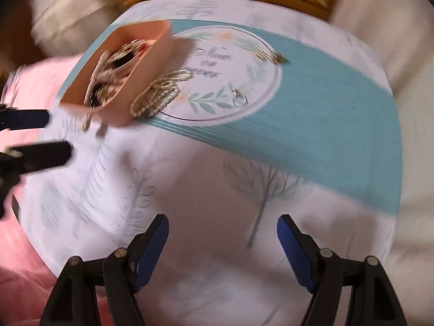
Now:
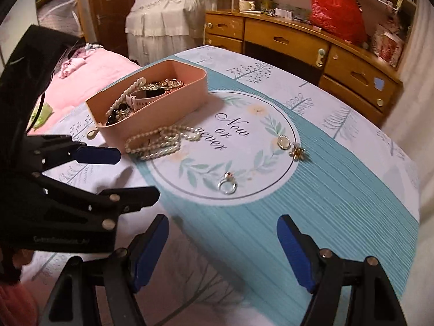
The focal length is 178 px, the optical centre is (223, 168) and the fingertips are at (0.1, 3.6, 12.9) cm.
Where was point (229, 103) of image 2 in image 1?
[198, 39]
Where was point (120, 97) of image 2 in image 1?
[91, 80]
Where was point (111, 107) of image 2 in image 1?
[87, 94]
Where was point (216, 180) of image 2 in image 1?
[228, 100]
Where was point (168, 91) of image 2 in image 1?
[142, 50]
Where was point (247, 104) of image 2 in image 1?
[213, 34]
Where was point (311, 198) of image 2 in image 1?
[305, 90]
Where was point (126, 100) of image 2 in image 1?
[98, 79]
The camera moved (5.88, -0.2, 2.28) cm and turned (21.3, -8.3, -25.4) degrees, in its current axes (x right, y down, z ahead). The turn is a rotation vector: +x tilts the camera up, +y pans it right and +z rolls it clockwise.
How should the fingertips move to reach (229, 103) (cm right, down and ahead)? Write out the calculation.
Match in image 1: (198, 39)
Lens distortion: too large to triangulate
Depth ≈ 26.0 cm
Right of the camera ≈ 1.0 cm
Down from the camera ≈ -10.0 cm
Offset = (right, down, depth) - fingertips = (1.0, -10.0, 26.0) - (0.1, 3.6, 12.9) = (0.9, -13.6, 13.1) cm
If I closed now, would that point be between the fingertips? no
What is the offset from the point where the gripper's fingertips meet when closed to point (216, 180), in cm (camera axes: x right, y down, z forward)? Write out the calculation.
Match in image 1: (228, 100)
Lens distortion: small
Corrected for the turn = (228, 100) rotated by (-21.3, 8.3, 25.4) degrees = (266, 180)
Shift in x = 266 - 216 = 50 px
Pixels from centre = 266 - 223 = 43 px
Depth = (focal length · move right - pixels from centre · move ahead) / shift = (178 · 5.88 - 43 · 2.28) / 50 = (1046.64 - 98.04) / 50 = 948.6 / 50 = 19.0 cm
Right of the camera = (x - centre x) · depth / focal length = (216 - 223) · 19.0 / 178 = -0.7 cm
Down from the camera = (y - centre y) · depth / focal length = (180 - 168) · 19.0 / 178 = 1.3 cm
Offset = (right, down, depth) - fingertips = (-0.7, 1.3, 19.0) - (0.1, 3.6, 12.9) = (-0.8, -2.3, 6.1) cm
If I closed now, would that point be between the fingertips? no
